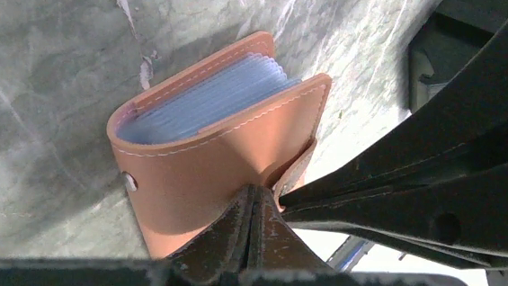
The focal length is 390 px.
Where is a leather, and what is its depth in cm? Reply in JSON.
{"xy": [249, 150], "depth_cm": 13.1}
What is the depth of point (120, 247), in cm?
15.0
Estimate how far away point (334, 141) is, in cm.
25.8
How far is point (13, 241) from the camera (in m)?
0.113
